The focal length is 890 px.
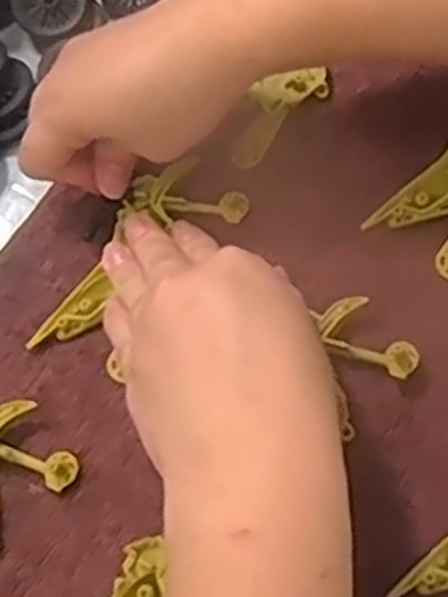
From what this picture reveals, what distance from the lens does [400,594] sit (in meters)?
0.340

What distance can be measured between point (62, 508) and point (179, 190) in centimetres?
14.5

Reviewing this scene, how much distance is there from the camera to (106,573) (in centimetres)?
37.0

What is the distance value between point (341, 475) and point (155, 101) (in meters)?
0.160

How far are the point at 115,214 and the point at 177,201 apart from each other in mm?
29

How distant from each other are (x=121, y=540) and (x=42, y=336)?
0.093 meters

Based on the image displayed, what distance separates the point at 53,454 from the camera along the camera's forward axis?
0.380 meters

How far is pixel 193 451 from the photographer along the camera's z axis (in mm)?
283

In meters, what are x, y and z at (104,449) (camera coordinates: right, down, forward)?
(-0.049, 0.062, 0.383)

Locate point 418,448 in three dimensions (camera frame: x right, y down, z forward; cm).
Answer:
(8.0, 6.1, 36.4)

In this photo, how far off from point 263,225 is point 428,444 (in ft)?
0.393

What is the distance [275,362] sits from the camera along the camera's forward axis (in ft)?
0.964

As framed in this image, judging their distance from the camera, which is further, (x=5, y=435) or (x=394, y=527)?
(x=5, y=435)

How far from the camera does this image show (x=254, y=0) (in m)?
0.327

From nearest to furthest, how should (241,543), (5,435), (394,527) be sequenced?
(241,543)
(394,527)
(5,435)

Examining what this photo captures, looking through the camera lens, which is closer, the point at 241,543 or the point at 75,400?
the point at 241,543

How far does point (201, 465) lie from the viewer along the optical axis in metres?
0.279

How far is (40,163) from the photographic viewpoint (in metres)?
0.387

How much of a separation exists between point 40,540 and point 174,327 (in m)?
0.125

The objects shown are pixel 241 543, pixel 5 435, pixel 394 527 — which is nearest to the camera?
pixel 241 543

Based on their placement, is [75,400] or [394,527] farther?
[75,400]

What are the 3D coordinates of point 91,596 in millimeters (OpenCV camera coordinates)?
(-51, 116, 369)

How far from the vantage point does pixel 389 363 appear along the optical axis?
364 millimetres
